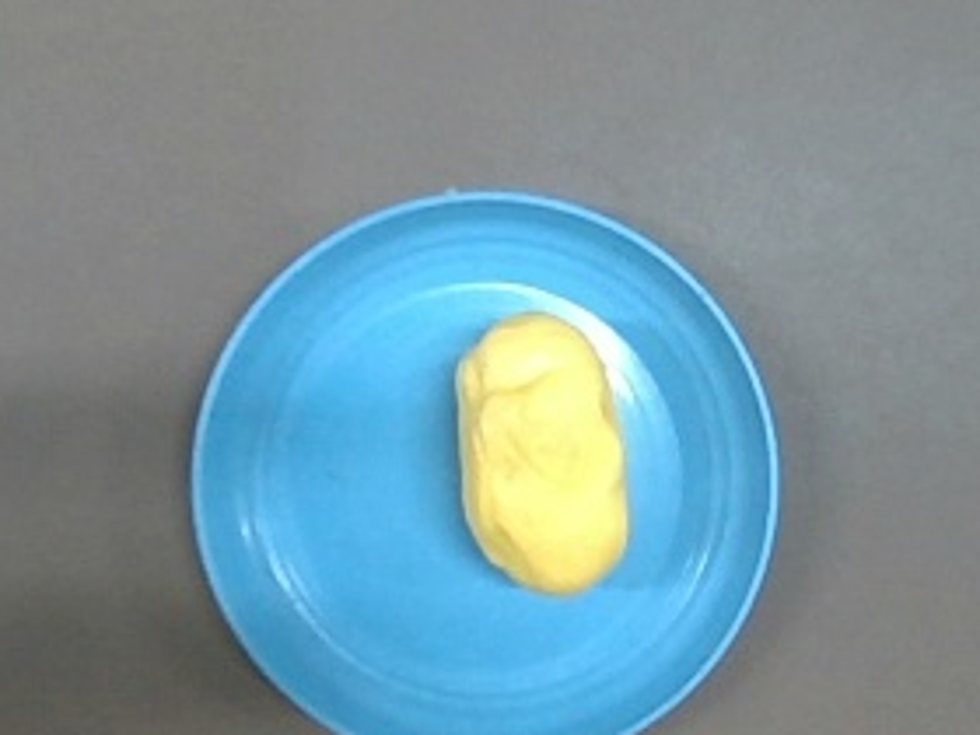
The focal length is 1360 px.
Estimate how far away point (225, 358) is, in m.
0.46
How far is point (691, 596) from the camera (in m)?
0.47
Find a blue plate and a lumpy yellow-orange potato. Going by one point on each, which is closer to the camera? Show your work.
Blue plate: at (355, 589), depth ≈ 47.4 cm
Lumpy yellow-orange potato: at (544, 442), depth ≈ 42.4 cm
Depths: 42.4 < 47.4
Closer: lumpy yellow-orange potato
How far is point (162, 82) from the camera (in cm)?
46.9
